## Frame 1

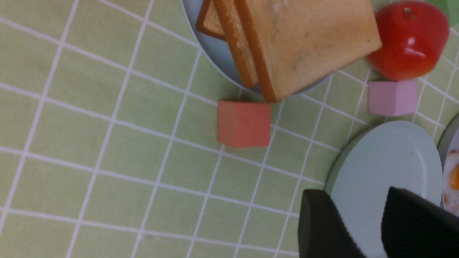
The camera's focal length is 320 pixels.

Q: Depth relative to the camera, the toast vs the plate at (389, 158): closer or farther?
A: closer
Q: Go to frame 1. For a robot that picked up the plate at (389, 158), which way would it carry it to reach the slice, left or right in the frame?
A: left
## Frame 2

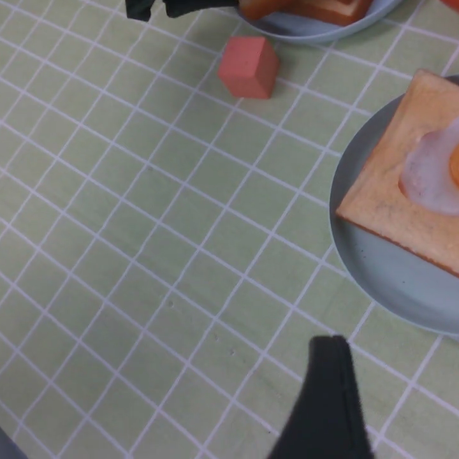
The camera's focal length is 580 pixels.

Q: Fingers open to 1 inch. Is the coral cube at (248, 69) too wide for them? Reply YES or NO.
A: YES
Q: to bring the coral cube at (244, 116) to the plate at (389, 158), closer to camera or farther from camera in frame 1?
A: farther
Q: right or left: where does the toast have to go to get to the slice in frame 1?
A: left
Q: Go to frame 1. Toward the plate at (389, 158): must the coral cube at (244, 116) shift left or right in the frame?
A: right
